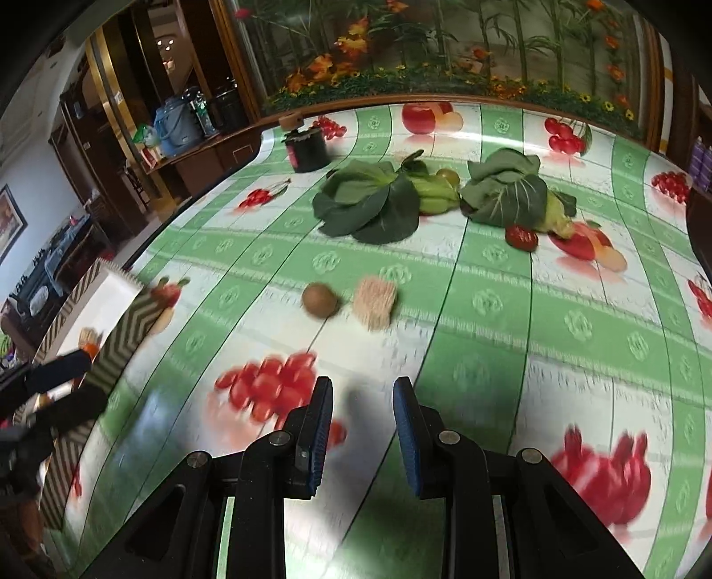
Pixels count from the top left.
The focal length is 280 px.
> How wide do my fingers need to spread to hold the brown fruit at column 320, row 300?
Roughly 0.025 m.
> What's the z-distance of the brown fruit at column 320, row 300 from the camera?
Roughly 0.170 m.
